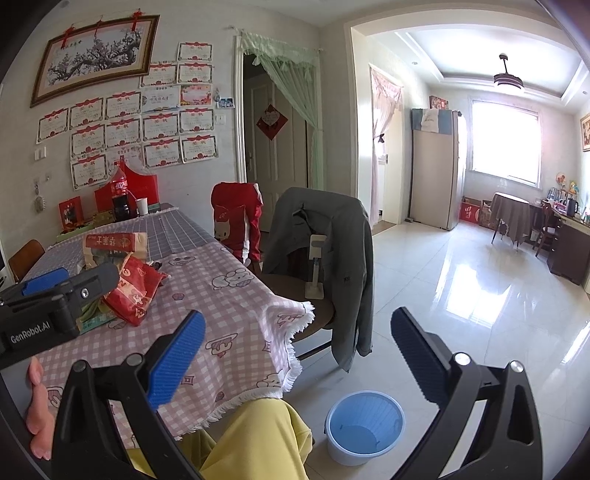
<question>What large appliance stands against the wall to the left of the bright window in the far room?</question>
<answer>It is a refrigerator.</answer>
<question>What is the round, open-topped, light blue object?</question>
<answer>A plastic bucket or bin</answer>
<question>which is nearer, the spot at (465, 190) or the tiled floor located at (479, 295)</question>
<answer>the tiled floor located at (479, 295)</answer>
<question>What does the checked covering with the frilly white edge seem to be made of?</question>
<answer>It seems to be made of fabric.</answer>
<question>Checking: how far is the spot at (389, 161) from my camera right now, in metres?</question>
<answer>~2.83 meters</answer>
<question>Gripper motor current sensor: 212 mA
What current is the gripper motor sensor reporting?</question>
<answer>The gripper motor sensor is reporting 212 mA.</answer>
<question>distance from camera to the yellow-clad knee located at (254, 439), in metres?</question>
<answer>~0.28 meters</answer>
